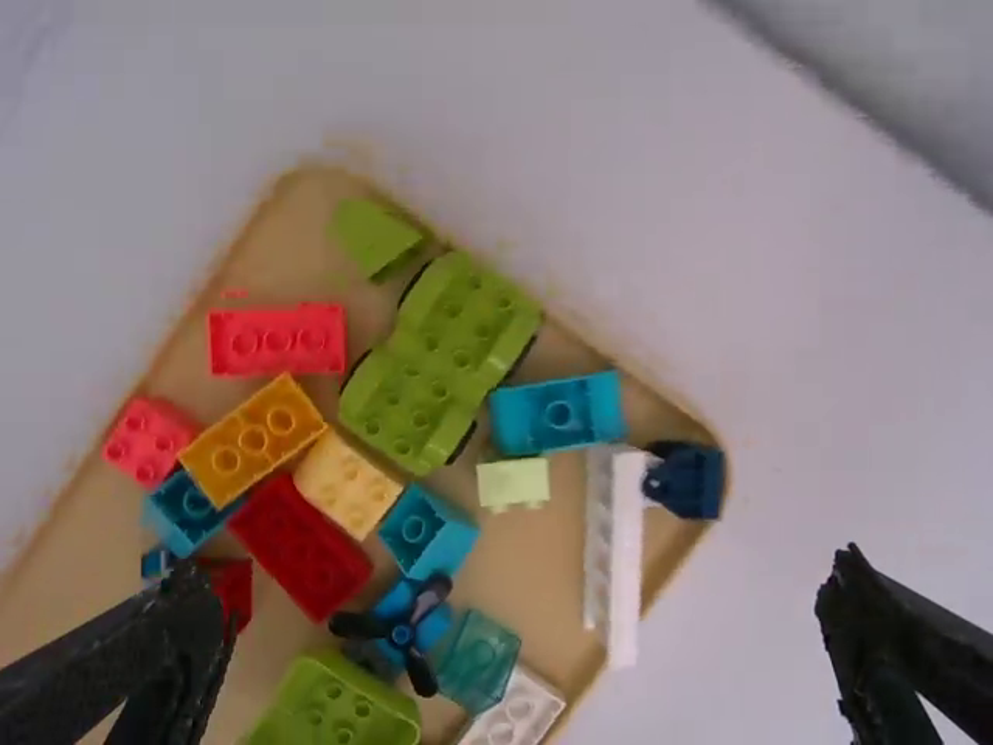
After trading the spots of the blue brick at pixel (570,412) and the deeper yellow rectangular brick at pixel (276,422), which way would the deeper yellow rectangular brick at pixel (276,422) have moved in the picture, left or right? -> Right.
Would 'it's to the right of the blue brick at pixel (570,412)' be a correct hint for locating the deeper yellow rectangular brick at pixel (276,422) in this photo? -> No.
